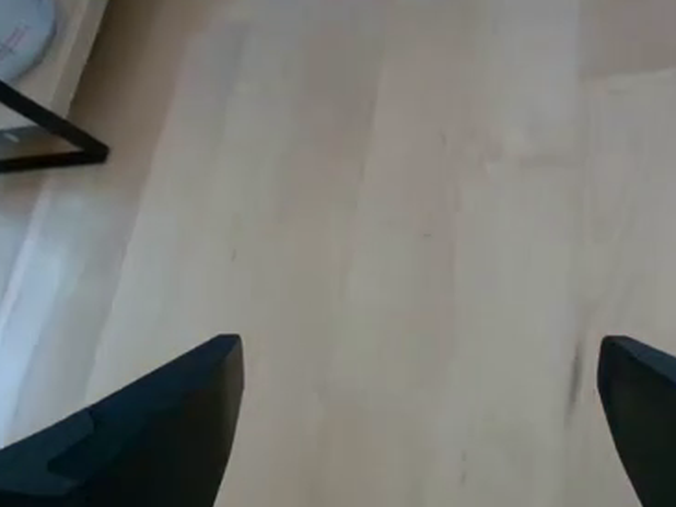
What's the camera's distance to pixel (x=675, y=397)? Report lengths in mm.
82mm.
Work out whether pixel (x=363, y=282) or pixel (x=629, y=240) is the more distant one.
Pixel (x=363, y=282).
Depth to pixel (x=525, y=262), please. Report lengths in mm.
225mm.
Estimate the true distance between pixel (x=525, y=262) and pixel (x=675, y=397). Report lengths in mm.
146mm.
